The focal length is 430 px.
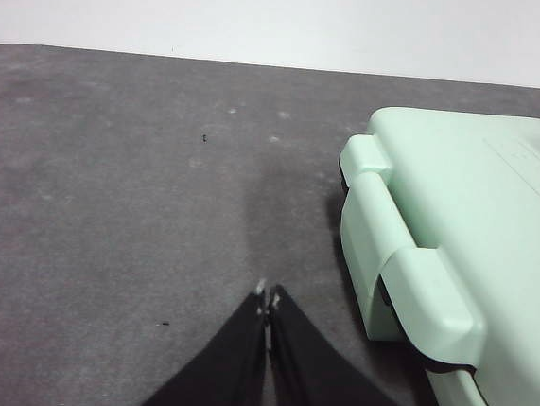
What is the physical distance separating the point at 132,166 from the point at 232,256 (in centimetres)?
14.8

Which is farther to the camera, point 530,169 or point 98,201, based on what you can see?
point 98,201

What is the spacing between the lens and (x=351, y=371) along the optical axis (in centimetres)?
7.8

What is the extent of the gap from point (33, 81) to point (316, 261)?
43.4 centimetres

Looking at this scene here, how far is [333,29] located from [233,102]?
0.766 feet

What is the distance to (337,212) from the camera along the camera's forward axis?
0.365 metres

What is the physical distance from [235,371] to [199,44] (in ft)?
2.134

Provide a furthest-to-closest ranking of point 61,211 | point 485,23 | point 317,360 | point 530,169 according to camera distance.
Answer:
1. point 485,23
2. point 61,211
3. point 530,169
4. point 317,360

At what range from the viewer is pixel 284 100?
0.564 m

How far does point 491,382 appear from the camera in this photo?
0.167m

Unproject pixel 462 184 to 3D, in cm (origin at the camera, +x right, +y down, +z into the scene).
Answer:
(11.1, -1.1, 24.8)

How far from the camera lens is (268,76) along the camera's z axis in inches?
25.34

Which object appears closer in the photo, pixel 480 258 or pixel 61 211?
pixel 480 258

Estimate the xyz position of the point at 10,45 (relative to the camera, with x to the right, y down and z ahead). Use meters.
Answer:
(-0.385, -0.234, 0.636)

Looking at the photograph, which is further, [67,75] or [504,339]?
[67,75]

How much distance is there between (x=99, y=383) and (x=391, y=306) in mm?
150

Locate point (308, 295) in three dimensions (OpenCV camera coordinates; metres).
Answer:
(0.025, 0.061, 0.282)

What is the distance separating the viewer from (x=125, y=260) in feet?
0.953

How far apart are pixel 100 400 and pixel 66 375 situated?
2.4 centimetres

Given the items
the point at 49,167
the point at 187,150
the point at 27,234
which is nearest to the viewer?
the point at 27,234

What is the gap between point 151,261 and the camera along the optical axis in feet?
0.959

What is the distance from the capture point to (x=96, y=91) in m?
0.522

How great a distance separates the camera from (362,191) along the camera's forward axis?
0.876 feet
